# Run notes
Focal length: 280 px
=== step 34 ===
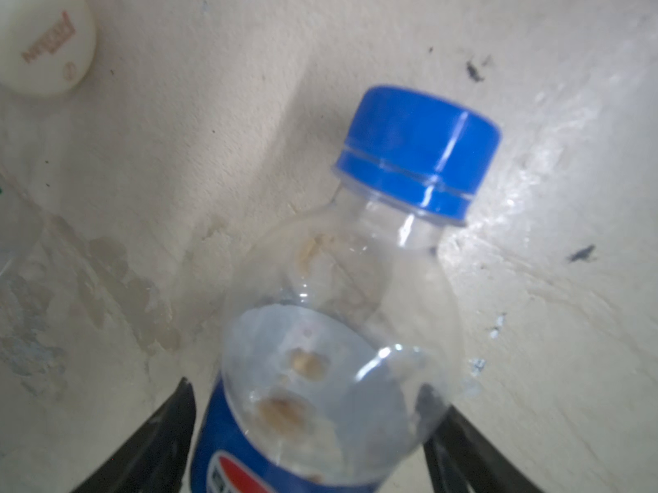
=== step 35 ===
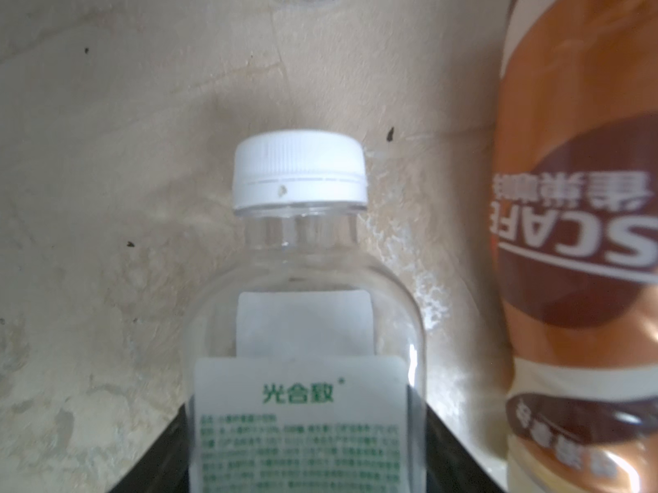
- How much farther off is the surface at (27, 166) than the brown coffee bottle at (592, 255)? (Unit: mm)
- ~41 millimetres
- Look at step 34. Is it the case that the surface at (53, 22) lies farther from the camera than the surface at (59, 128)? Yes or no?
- no
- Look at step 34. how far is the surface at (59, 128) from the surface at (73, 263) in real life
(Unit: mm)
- ~54 millimetres
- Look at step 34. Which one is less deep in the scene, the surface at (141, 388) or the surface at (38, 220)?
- the surface at (38, 220)
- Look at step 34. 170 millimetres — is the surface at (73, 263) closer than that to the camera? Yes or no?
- yes
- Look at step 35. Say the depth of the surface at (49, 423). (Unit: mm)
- ~119 millimetres
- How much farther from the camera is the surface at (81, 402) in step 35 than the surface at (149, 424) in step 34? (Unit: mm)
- 47 millimetres
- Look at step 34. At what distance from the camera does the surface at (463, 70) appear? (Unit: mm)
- ~80 millimetres
